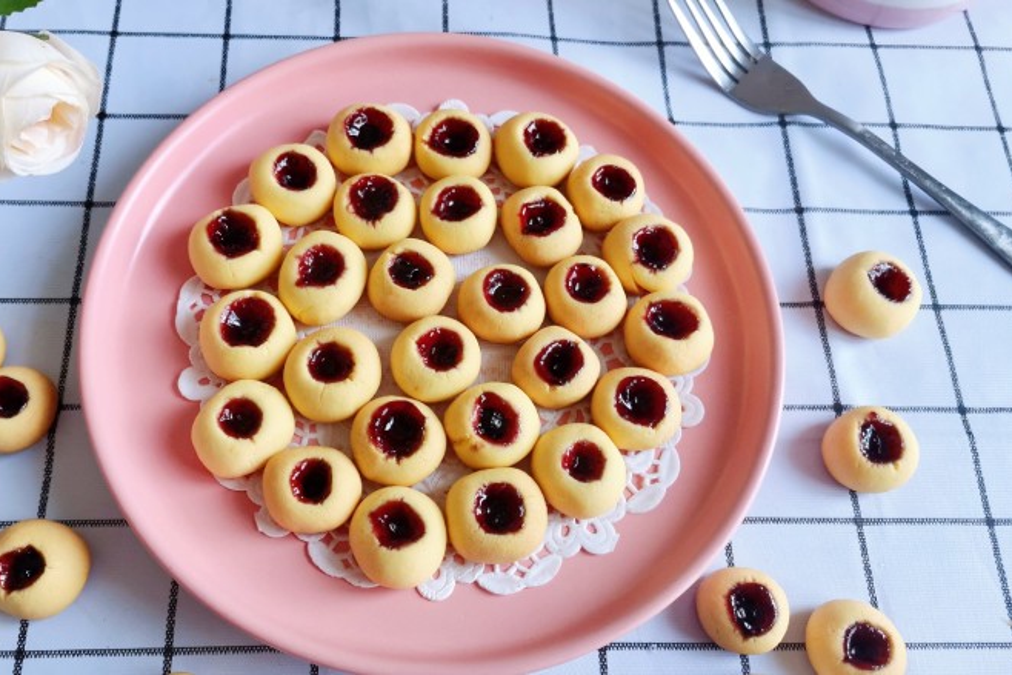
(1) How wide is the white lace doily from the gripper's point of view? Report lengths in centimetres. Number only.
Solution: 16
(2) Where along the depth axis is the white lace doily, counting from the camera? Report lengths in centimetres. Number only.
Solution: 49
